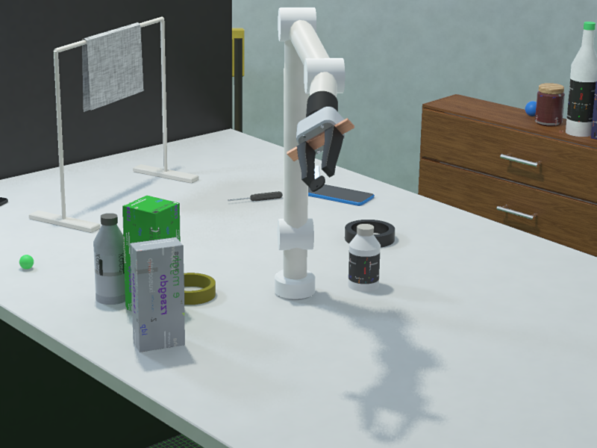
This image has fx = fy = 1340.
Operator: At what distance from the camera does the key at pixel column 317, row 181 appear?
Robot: Approx. 1.98m
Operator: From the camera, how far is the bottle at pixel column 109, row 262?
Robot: Approx. 2.34m
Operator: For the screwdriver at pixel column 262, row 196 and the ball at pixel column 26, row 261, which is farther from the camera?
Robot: The screwdriver
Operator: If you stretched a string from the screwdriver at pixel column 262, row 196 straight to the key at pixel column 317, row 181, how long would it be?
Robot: Approx. 0.92m
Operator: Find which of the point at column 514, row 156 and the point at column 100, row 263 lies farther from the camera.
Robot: The point at column 514, row 156
